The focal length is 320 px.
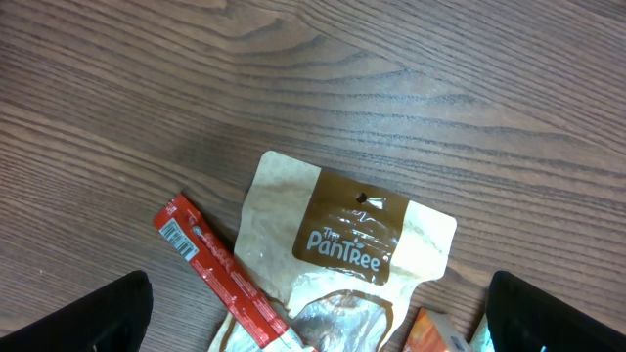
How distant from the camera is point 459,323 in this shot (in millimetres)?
258

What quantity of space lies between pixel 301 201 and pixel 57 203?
7.28 inches

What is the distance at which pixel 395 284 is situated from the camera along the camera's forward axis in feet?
0.739

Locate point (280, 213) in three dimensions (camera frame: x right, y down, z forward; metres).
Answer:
(-0.024, 0.026, 0.224)

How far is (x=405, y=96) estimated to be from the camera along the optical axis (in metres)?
0.227

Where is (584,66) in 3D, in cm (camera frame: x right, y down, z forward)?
(19.4, -7.9, 22.5)

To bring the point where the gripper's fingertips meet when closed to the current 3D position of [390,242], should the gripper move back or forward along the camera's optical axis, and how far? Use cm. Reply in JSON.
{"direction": "forward", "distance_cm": 12.9}

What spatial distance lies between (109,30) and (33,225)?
0.515 feet

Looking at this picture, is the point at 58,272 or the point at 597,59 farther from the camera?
the point at 58,272

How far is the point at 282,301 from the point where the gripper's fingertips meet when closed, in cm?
14.7

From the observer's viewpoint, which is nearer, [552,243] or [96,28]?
[96,28]

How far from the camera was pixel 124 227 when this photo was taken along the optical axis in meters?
0.240

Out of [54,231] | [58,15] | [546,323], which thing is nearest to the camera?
[546,323]

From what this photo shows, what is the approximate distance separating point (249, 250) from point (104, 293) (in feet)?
0.502

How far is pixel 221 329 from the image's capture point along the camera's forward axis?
0.774ft

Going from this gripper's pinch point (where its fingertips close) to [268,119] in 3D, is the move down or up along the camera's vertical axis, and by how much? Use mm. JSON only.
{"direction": "up", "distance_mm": 75}

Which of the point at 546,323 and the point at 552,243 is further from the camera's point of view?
the point at 552,243

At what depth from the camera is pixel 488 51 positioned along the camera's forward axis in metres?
0.223

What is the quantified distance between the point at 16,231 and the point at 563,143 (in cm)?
41.8

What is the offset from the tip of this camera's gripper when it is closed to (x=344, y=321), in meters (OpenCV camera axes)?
(0.023, 0.069, 0.130)

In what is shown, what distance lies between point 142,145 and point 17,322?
181 millimetres

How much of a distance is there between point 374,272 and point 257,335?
0.094m

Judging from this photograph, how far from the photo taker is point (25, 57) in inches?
8.61

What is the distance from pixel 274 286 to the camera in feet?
0.748

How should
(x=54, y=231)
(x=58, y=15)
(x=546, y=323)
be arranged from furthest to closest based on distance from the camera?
(x=54, y=231) > (x=58, y=15) > (x=546, y=323)

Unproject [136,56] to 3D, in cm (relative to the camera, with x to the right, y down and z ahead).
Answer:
(-12.4, -8.4, 22.0)

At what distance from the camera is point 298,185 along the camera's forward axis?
0.229 metres
